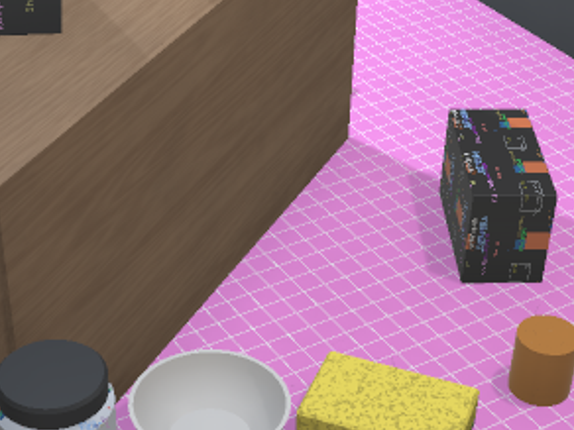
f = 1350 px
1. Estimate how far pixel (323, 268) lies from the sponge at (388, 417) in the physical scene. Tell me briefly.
About 20.1 centimeters.
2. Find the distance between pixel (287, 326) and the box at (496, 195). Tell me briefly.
Roughly 17.4 centimeters in a straight line.
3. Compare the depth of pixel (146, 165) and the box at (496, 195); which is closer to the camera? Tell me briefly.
It's pixel (146, 165).
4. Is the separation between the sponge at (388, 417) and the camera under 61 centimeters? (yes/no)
no
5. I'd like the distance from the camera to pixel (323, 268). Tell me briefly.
I'd say 102.0 centimeters.
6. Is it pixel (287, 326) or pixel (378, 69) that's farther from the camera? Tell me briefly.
Pixel (378, 69) sits farther back.
